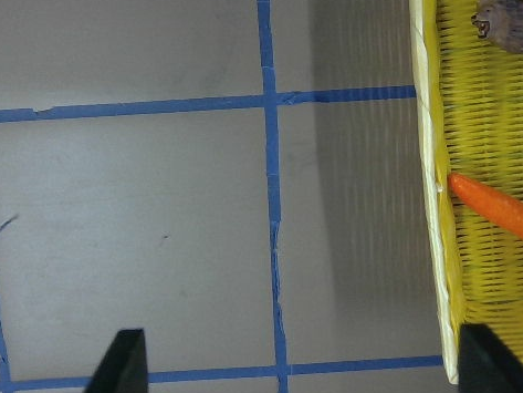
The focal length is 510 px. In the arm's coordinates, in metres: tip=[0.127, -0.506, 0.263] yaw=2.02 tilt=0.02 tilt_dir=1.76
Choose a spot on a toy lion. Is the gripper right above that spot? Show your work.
Toy lion: pixel (520, 24)
Spot straight below the gripper: (271, 189)
Offset right in the image ~ 0.178 m
Offset up in the image ~ 0.122 m
Image right, in the arm's axes = (cos(yaw), sin(yaw)) = (cos(2.02), sin(2.02)) = (-0.434, 0.901)
Image up, in the arm's axes = (-sin(yaw), cos(yaw)) = (-0.901, -0.434)
Move = offset right * image right + offset up * image up = 0.178 * (-0.434, 0.901) + 0.122 * (-0.901, -0.434) = (-0.187, 0.107) m
New position = tip + move = (0.127, -0.506) + (-0.187, 0.107) = (-0.060, -0.399) m
Length of the move = sqrt((-0.187)**2 + 0.107**2) = 0.215 m
Lined up (within 0.02 m)? 0.215 >= 0.02, so no
